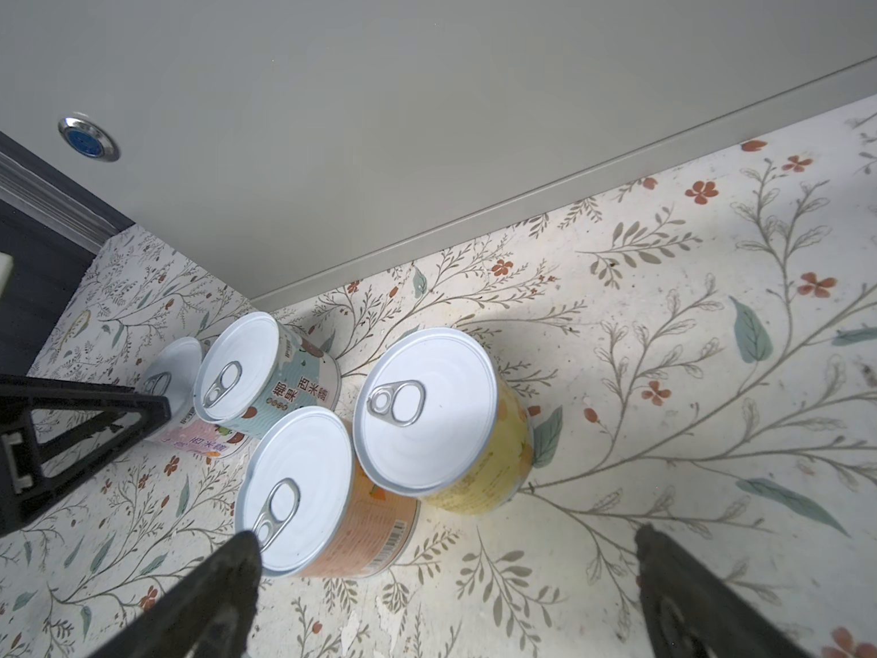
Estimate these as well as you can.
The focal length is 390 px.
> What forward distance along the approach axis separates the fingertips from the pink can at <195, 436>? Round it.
~0.17 meters
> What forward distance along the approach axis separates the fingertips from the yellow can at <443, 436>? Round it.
~0.07 meters
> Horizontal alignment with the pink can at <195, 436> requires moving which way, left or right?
left
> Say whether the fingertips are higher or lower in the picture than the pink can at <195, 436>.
lower
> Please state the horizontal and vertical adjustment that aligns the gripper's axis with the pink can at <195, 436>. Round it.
left by 0.19 meters, then down by 0.11 meters
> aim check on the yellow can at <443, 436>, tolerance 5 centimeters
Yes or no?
yes
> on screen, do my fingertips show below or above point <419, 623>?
above
